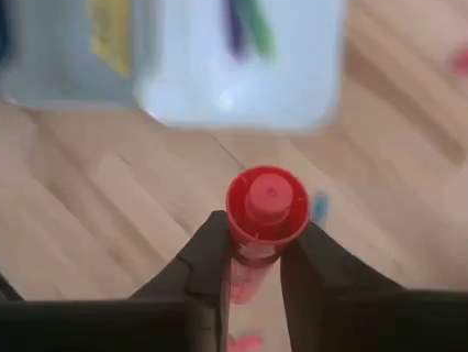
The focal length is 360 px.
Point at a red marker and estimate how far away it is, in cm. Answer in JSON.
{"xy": [267, 195], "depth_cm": 8.2}
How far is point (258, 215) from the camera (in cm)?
8.2
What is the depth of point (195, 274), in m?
0.066
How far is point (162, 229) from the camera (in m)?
0.374
